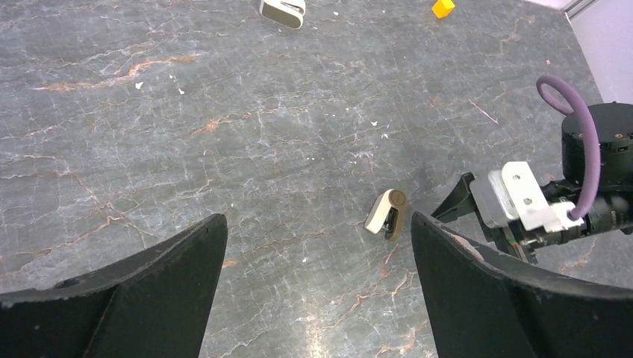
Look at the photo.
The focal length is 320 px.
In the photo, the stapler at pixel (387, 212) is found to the right of the gripper.
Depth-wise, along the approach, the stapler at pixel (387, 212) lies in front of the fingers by 15.1 centimetres.
